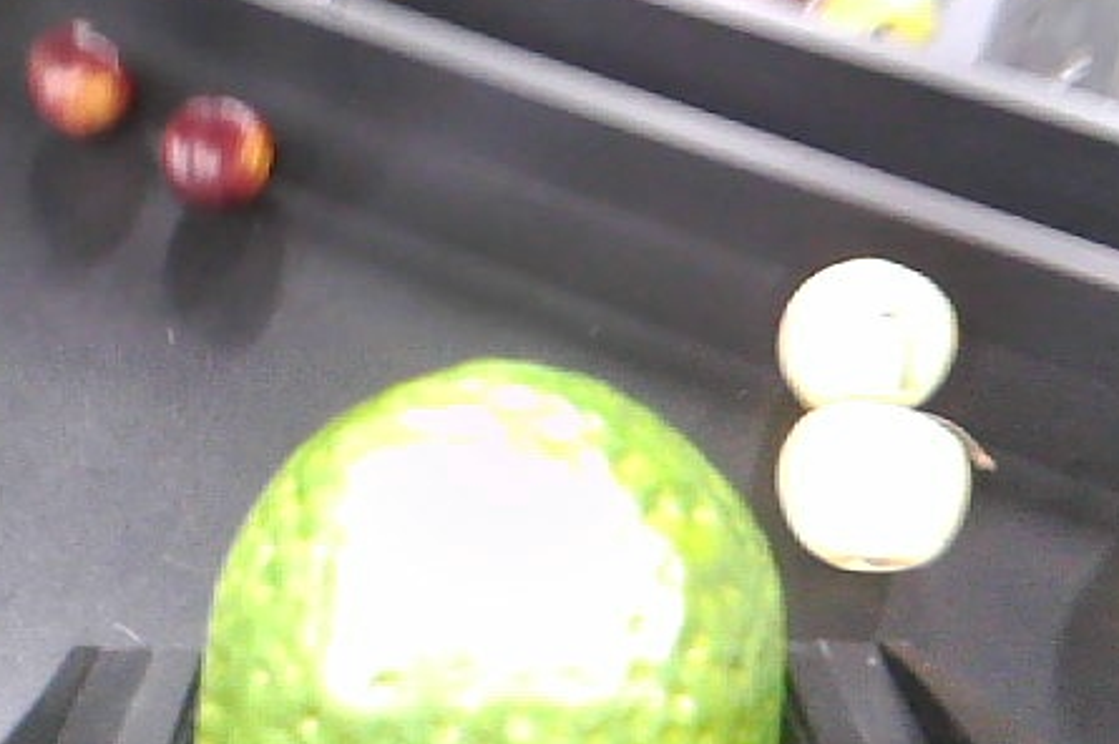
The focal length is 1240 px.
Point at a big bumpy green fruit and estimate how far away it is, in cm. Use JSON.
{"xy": [489, 700], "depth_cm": 9.9}
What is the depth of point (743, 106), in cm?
79.5
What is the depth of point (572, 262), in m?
0.730
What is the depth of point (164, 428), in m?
0.638
